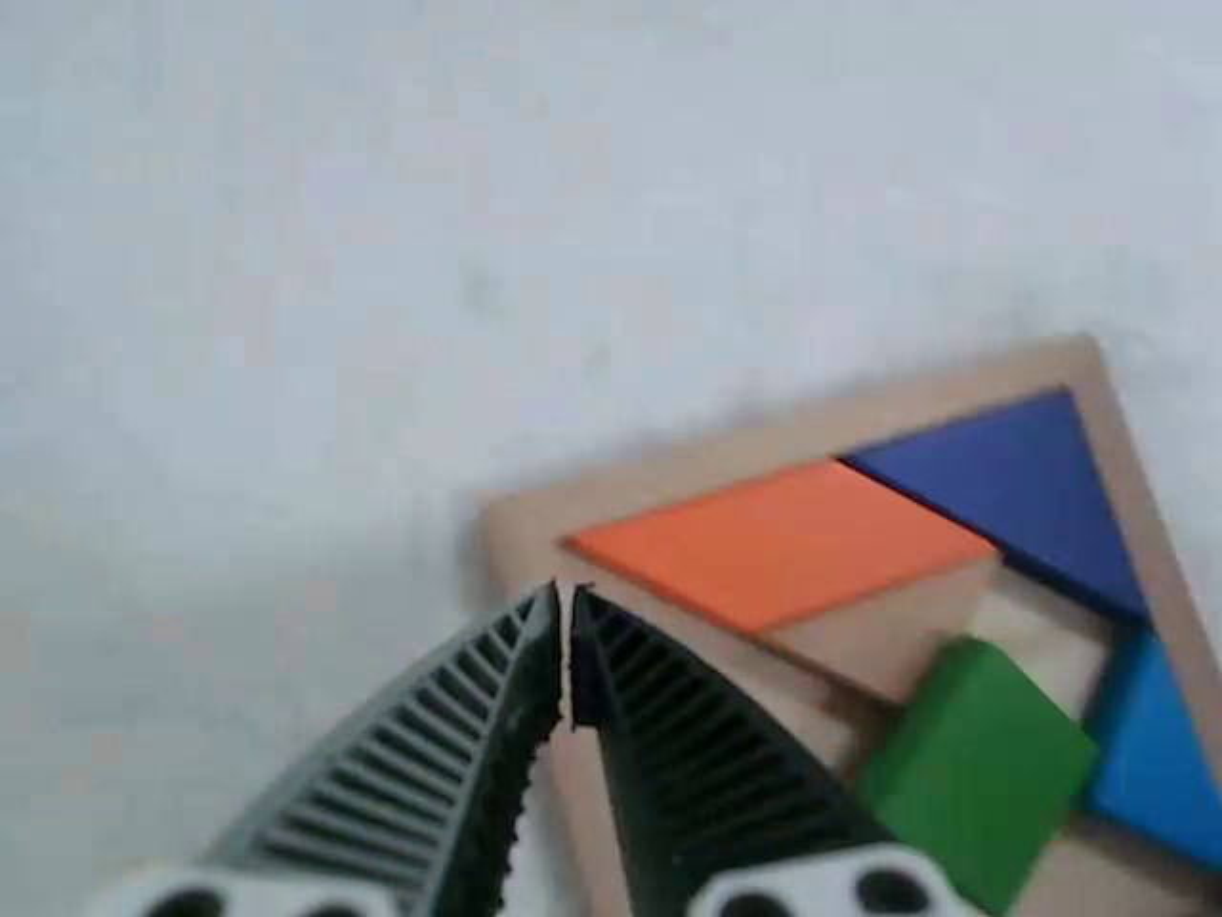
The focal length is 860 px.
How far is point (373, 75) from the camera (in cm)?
16.1
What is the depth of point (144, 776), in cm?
13.4
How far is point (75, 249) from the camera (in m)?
0.147
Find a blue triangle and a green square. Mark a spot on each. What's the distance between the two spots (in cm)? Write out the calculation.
Blue triangle: at (1012, 472), depth ≈ 15.5 cm
Green square: at (982, 768), depth ≈ 14.2 cm
Gap in the image plane ≈ 5.0 cm
Depth gap = 15.5 - 14.2 = 1.3 cm
Total distance = sqrt(gap in the image plane^2 + depth gap^2) = sqrt(5.0^2 + 1.3^2) = 5.2 cm
